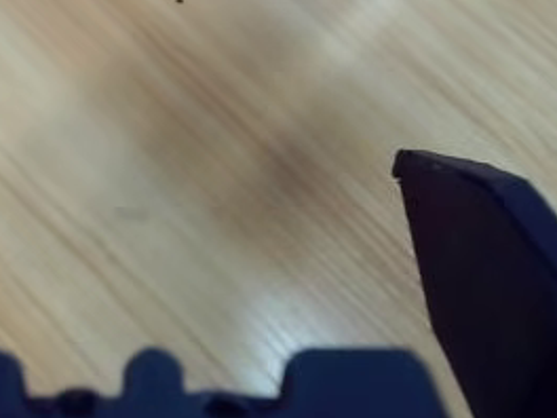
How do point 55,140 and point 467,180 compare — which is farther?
point 55,140

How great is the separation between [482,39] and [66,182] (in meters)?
0.175

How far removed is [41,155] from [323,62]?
122 mm

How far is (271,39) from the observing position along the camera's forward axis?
260mm

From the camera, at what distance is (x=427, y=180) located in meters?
0.116

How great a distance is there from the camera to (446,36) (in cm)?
26.6

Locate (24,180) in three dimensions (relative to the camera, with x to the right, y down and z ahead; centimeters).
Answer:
(-10.4, -1.2, 24.5)

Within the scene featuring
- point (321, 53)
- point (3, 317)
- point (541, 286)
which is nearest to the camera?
point (541, 286)

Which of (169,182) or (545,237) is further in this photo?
(169,182)

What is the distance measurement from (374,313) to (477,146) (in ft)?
0.251

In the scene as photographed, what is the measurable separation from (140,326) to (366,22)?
152 millimetres

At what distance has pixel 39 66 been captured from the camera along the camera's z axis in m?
0.250

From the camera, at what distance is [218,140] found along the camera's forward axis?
0.835ft

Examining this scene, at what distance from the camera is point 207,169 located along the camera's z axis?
0.253m

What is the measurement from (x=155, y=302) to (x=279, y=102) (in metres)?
0.095

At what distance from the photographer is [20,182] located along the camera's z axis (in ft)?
0.803

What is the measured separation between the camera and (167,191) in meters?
0.251

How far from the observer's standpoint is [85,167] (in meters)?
0.248

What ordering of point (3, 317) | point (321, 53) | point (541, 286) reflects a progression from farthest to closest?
point (321, 53), point (3, 317), point (541, 286)

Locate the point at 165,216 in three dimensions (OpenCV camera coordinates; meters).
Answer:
(-0.045, 0.003, 0.250)

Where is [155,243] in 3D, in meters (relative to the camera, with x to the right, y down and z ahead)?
(-0.049, 0.014, 0.248)

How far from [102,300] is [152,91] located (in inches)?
3.47

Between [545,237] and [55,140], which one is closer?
[545,237]
